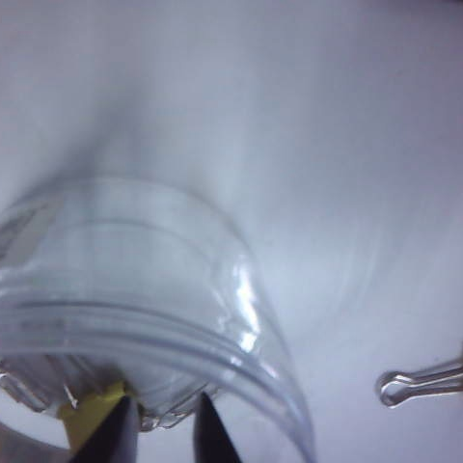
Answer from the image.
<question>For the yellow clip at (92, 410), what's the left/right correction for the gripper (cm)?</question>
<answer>left 3.2 cm</answer>
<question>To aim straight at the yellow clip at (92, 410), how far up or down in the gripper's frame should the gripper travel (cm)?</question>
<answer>down 4.7 cm</answer>
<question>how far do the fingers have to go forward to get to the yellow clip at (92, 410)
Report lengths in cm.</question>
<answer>3.7 cm</answer>
